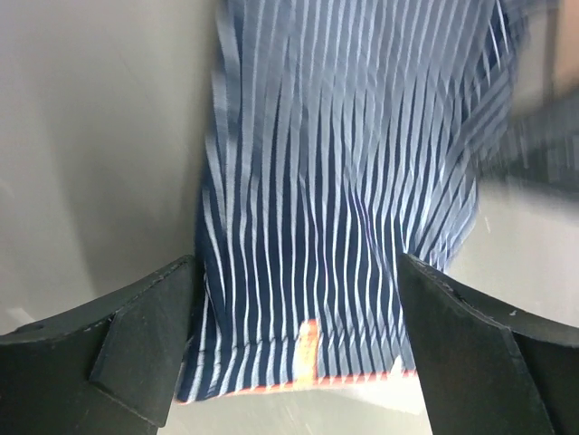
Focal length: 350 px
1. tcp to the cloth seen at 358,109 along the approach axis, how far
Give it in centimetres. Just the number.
8.0
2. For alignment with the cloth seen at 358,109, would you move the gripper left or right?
right
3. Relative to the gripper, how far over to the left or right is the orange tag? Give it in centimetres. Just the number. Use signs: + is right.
0.6
